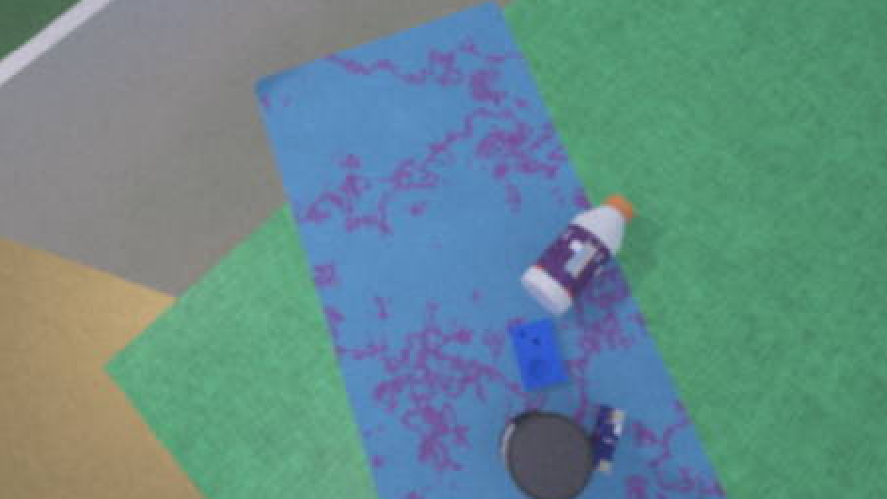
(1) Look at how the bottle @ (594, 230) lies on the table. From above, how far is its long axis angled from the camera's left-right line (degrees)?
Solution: 47
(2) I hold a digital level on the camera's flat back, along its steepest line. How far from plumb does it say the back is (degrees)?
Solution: 76
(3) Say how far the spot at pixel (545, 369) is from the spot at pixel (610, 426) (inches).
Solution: 3
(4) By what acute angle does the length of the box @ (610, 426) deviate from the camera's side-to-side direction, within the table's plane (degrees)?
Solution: 70
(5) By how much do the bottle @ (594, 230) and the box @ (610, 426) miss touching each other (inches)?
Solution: 4
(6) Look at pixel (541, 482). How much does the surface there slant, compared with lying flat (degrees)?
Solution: 0
